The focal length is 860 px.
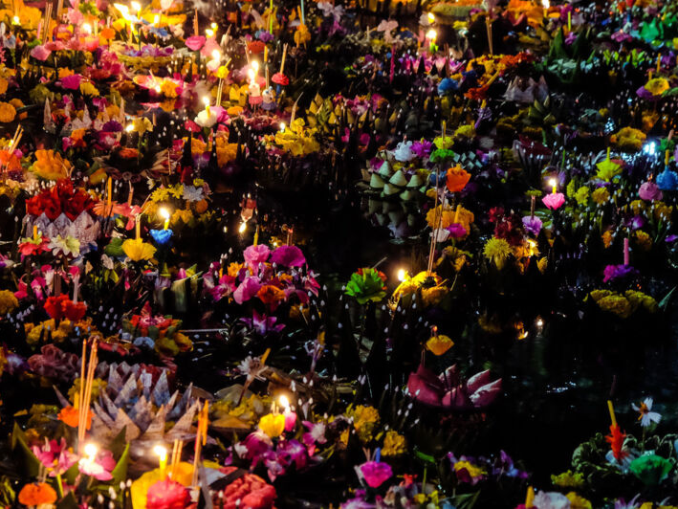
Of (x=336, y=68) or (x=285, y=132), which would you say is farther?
(x=336, y=68)

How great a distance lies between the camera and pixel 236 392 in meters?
3.37

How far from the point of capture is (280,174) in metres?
5.30

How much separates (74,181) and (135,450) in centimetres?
268

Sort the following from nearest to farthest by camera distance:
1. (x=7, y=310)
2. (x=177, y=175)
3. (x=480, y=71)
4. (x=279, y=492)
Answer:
(x=279, y=492)
(x=7, y=310)
(x=177, y=175)
(x=480, y=71)

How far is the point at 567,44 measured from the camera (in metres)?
8.21

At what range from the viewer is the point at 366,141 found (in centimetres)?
592

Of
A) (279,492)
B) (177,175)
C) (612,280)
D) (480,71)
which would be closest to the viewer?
(279,492)

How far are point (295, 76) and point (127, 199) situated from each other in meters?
2.56

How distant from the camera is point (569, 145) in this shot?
20.9 ft

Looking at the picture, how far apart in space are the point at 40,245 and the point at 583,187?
329 cm

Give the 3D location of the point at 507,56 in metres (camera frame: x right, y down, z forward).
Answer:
(1.49, -1.74, 7.67)

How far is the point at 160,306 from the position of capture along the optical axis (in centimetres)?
387

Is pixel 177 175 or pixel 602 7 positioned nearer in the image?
pixel 177 175

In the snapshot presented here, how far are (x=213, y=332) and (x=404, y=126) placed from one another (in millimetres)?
3074

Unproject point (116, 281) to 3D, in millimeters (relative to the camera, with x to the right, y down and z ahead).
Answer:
(-1012, 124, 3893)

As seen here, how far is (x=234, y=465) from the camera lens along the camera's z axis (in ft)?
9.82

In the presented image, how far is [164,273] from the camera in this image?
169 inches

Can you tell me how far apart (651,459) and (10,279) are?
9.04ft

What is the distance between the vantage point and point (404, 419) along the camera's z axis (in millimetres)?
3172

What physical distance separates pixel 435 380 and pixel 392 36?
6529 millimetres

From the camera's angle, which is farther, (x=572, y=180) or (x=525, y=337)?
(x=572, y=180)

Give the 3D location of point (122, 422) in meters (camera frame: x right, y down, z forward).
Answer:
(-0.72, 0.56, 2.87)
